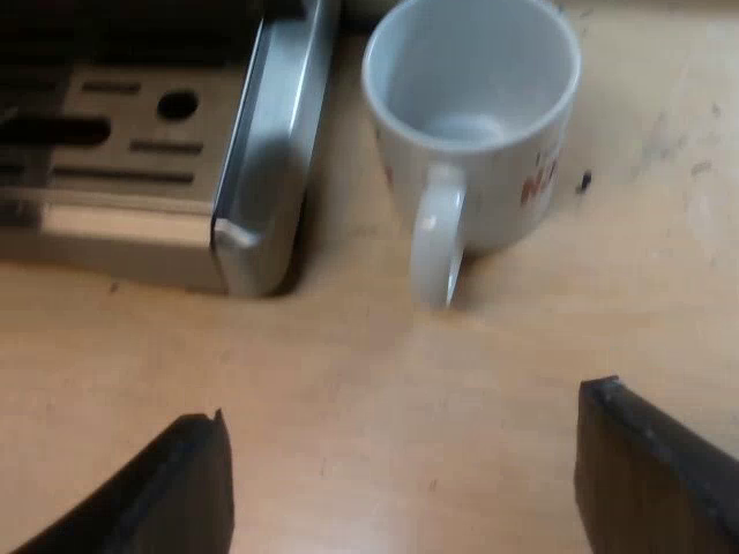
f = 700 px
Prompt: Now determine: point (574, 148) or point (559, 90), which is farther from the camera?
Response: point (574, 148)

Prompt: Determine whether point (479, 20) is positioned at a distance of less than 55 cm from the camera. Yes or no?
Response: yes

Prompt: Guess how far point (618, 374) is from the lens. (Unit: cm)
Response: 31.4 cm

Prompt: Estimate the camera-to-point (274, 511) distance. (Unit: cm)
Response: 30.9 cm

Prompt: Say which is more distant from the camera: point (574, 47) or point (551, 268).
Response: point (551, 268)

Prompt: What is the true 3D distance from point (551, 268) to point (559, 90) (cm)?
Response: 8.8 cm

